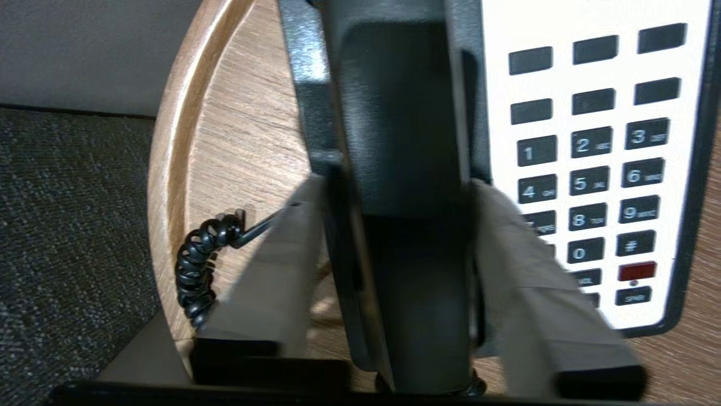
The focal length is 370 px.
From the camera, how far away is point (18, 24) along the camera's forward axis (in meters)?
0.270

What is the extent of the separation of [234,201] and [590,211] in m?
0.168

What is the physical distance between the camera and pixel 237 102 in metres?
0.188

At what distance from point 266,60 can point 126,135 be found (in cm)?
45.3

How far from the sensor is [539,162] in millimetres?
138

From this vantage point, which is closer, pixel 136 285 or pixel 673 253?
pixel 673 253

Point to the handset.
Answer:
[405,140]

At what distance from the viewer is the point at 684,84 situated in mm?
129

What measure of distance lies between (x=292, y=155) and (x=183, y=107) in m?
0.059

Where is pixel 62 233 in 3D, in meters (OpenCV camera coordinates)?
(-0.300, 0.025, 0.366)

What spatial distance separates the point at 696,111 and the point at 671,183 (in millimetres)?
26

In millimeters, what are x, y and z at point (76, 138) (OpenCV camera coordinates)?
(-343, -83, 439)

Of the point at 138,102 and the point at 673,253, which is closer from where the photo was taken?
the point at 673,253

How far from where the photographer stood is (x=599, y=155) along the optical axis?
13.7cm

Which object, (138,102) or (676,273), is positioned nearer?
(676,273)

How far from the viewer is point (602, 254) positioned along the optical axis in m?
0.150

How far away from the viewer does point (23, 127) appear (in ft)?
1.261

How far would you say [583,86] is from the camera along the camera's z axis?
13.0 centimetres
